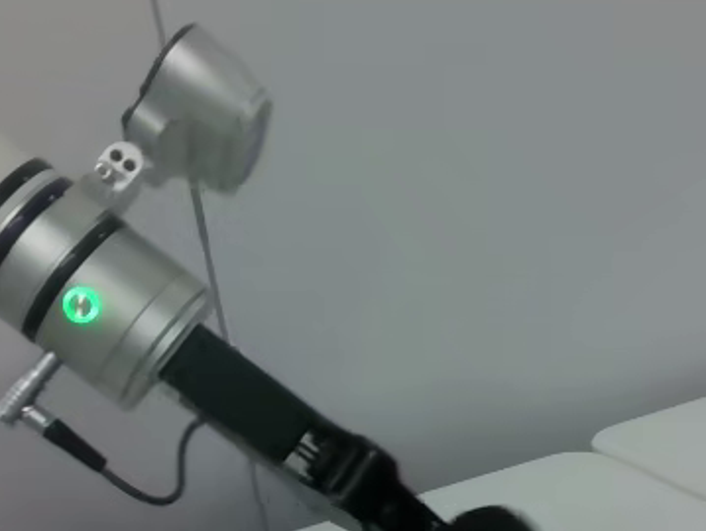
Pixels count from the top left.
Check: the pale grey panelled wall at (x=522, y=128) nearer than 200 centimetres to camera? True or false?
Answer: True.
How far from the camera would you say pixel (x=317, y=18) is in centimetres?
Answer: About 75.8 centimetres.
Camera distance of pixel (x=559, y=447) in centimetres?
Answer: About 85.5 centimetres.
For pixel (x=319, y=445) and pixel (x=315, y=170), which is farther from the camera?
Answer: Pixel (x=315, y=170).
